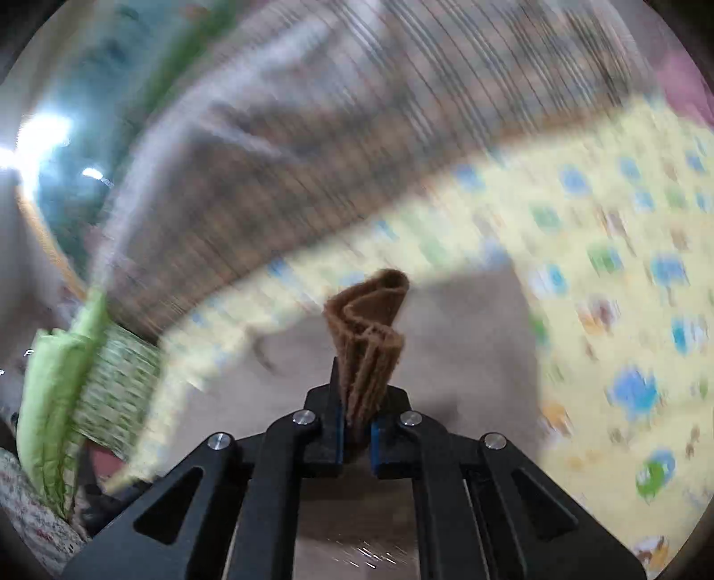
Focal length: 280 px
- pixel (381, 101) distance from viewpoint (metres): 0.288
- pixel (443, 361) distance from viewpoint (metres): 0.200
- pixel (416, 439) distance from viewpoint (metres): 0.072
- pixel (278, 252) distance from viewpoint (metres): 0.428
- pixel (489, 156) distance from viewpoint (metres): 0.294
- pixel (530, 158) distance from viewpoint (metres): 0.245
